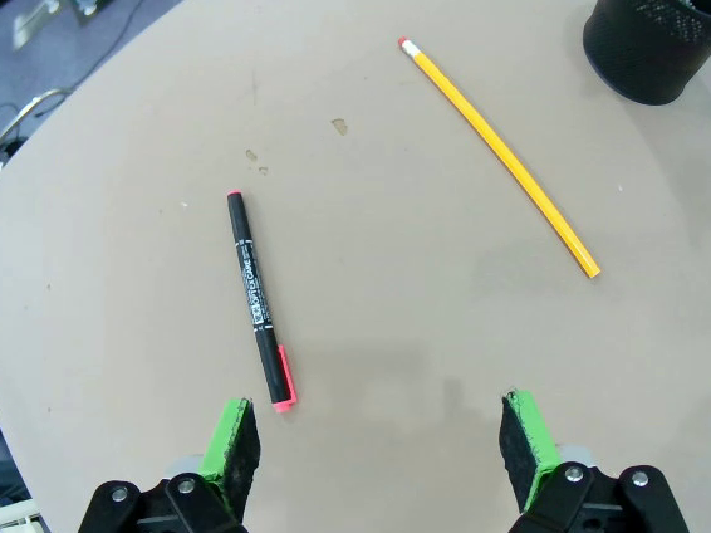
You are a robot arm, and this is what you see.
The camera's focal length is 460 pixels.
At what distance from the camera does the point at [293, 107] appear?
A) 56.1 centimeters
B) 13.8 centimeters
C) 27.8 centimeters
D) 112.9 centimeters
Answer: C) 27.8 centimeters
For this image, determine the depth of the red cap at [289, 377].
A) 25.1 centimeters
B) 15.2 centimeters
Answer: A) 25.1 centimeters
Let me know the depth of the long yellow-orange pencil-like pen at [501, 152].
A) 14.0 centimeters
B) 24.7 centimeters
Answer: B) 24.7 centimeters
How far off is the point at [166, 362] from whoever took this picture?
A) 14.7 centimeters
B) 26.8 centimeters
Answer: B) 26.8 centimeters
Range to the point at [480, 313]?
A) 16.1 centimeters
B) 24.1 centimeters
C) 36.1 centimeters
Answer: B) 24.1 centimeters
